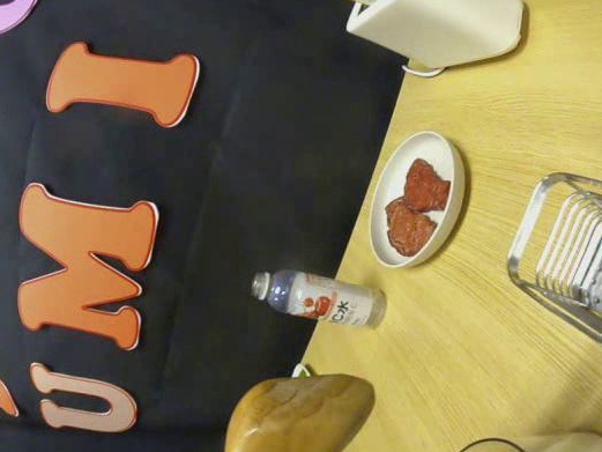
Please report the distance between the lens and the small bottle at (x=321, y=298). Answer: 18.8 in
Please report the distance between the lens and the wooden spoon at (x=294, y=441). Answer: 2.9 in
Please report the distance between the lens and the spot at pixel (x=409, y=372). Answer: 15.7 in
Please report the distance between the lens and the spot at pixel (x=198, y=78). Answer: 24.9 in
